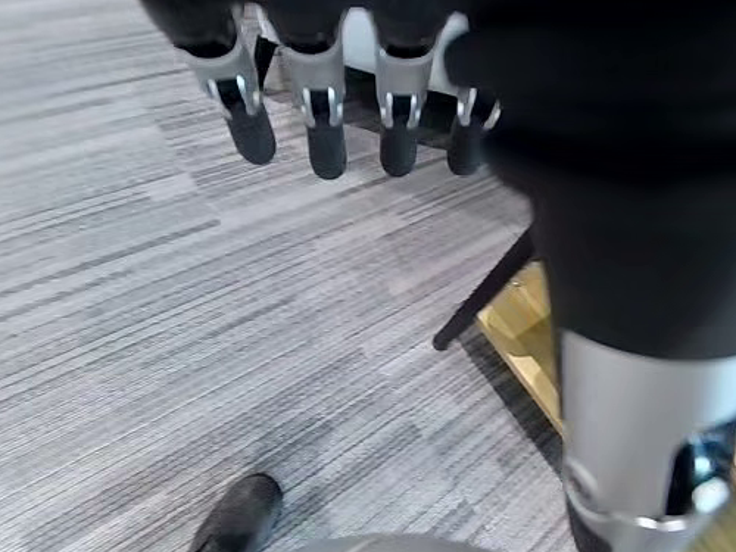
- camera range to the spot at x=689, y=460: 6 cm
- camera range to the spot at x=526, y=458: 65 cm
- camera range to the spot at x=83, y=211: 67 cm
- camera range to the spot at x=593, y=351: 6 cm
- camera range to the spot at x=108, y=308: 61 cm
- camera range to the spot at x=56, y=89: 78 cm
